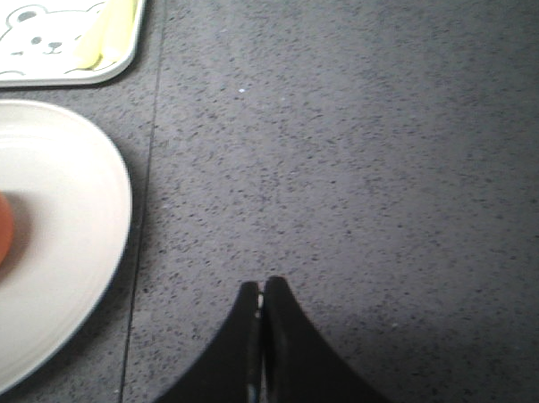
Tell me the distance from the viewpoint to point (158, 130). Approx. 31.2 centimetres.
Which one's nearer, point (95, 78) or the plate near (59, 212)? The plate near (59, 212).
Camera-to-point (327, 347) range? Approx. 8.1 centimetres.
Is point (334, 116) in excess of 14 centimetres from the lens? Yep.
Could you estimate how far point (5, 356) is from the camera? Approx. 22.5 centimetres.
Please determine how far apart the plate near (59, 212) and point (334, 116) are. Approx. 19.4 centimetres.
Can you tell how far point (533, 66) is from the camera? Approx. 33.8 centimetres.
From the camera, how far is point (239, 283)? Approx. 24.8 centimetres.
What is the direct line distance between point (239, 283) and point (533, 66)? Approx. 27.7 centimetres.
